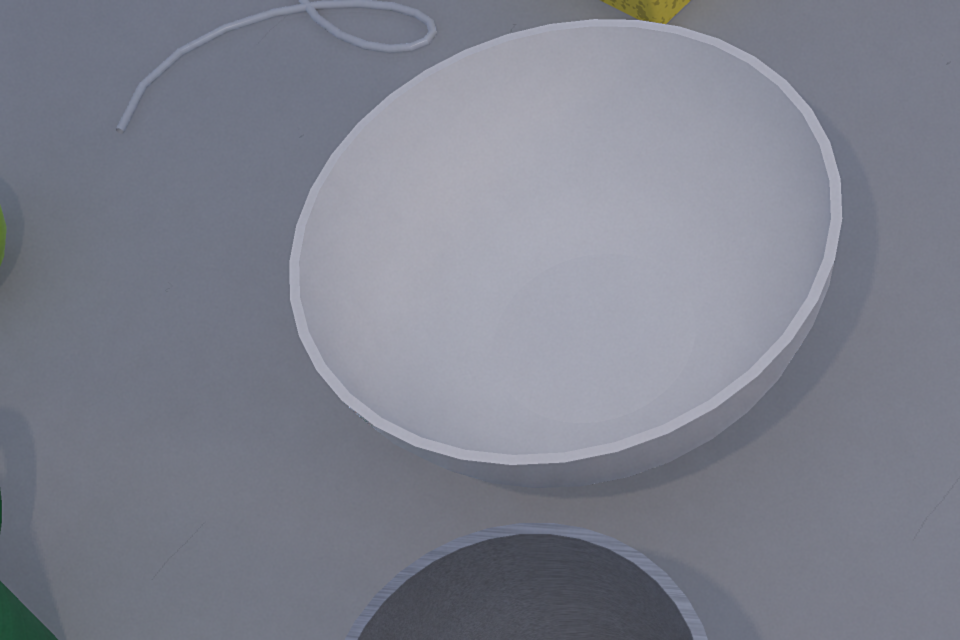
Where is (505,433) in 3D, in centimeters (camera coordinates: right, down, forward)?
(0.8, 3.4, 51.6)

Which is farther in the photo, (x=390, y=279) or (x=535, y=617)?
(x=390, y=279)

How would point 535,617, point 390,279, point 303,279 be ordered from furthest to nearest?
1. point 390,279
2. point 303,279
3. point 535,617

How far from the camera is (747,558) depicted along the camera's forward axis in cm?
48.0

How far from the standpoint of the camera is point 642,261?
0.544m

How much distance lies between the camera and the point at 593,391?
20.47 inches

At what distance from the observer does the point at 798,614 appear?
467mm

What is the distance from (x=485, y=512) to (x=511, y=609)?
0.070m

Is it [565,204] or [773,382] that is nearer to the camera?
[773,382]

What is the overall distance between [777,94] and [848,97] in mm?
77

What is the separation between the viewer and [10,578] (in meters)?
0.536

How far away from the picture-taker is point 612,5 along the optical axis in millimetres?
615

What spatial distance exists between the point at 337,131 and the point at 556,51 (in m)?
0.109

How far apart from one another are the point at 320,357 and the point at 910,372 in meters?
0.171

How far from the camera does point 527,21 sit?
0.625 metres

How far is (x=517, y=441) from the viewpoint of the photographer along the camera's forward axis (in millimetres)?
512

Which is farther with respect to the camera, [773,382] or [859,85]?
[859,85]

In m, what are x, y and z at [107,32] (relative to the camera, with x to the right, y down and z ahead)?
(-0.146, -0.113, 0.677)

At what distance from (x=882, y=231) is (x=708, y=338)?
0.217 feet

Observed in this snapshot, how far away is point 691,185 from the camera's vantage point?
1.772 ft

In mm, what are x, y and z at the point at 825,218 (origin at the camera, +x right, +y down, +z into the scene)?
(96, -28, 479)

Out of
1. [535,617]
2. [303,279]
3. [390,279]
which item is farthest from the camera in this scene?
[390,279]

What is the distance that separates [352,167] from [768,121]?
126 mm
